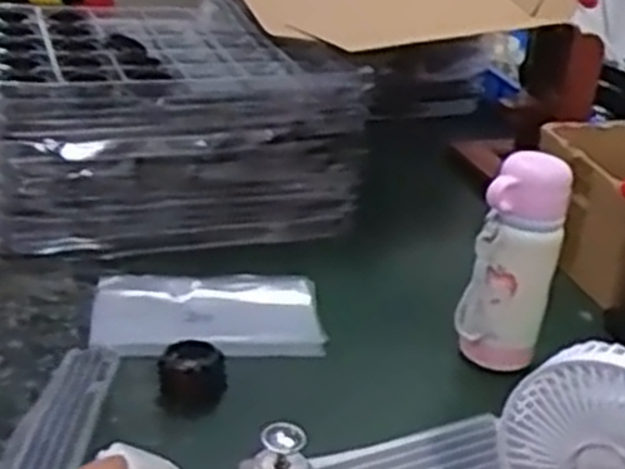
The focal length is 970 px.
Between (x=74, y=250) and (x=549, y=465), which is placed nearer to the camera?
(x=549, y=465)

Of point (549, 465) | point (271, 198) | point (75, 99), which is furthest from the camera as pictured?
point (271, 198)

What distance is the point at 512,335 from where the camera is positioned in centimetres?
94.6

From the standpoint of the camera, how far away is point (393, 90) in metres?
1.568

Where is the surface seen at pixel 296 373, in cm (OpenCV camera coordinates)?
(-1.6, 13.0, 92.5)

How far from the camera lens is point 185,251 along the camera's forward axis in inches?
44.91

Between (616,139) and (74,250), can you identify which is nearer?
(74,250)

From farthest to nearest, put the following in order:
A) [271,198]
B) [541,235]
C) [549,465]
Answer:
[271,198]
[541,235]
[549,465]

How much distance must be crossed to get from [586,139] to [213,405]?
23.87 inches

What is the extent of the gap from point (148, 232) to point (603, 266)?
524 mm

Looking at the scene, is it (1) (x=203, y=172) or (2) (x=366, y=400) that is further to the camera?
(1) (x=203, y=172)

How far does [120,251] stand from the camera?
1.116 metres

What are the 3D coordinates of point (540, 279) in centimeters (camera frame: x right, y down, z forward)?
(21.4, 4.2, 92.6)

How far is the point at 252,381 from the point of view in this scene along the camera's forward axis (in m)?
0.902

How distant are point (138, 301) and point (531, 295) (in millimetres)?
397

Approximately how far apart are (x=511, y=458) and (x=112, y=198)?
582 mm

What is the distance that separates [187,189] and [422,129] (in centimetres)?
53.2

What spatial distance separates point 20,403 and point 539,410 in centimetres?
43.3

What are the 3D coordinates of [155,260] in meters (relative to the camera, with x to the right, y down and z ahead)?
(-0.178, 0.029, 1.102)

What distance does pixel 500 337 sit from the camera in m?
0.955

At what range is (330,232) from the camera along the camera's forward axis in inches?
47.09

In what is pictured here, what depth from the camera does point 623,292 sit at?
1056mm

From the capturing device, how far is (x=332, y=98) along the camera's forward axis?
113.6cm
